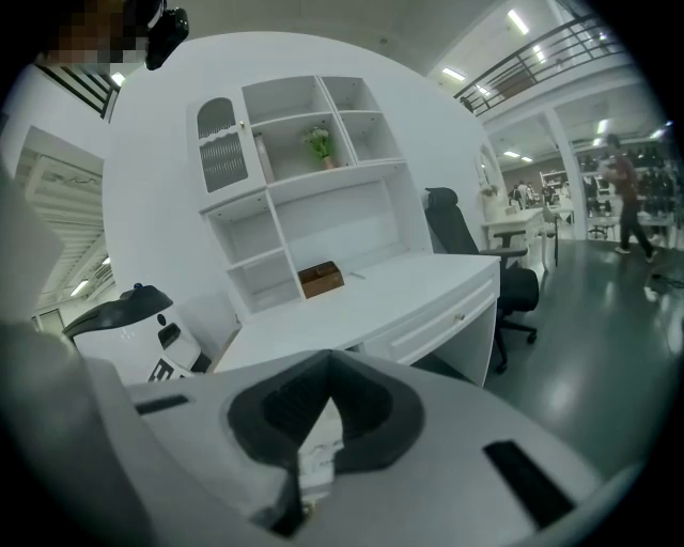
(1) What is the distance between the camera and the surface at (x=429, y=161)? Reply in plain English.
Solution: The range from the camera to the surface at (x=429, y=161) is 0.992 meters.
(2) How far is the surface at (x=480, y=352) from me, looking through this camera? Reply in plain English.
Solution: From the lens, the surface at (x=480, y=352) is about 0.608 meters away.
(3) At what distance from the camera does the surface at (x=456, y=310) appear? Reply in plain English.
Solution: Relative to the camera, the surface at (x=456, y=310) sits at a depth of 0.406 meters.
